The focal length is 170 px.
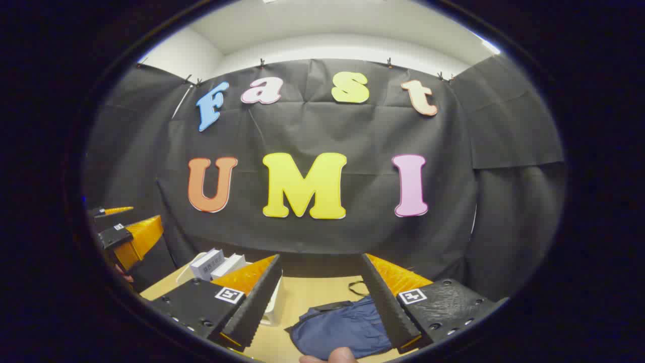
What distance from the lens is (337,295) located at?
57.2cm

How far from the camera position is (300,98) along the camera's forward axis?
0.650 meters

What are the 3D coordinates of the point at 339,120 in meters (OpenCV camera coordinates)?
(0.089, -0.371, 0.640)

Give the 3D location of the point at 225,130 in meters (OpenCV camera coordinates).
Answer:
(-0.468, -0.378, 0.671)

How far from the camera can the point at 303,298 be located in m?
0.548

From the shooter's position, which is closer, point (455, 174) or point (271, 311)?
point (271, 311)

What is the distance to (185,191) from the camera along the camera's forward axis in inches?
24.87

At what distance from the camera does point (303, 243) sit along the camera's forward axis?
660mm

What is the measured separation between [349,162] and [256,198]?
1.387 feet

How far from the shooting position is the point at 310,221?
66.0 centimetres

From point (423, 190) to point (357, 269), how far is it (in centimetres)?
49.9

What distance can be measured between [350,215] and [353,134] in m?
0.378

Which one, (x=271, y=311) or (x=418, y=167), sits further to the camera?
(x=418, y=167)

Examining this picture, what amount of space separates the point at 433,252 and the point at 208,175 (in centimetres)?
118.7

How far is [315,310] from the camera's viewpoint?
44.5cm

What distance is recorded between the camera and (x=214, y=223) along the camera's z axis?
2.183ft
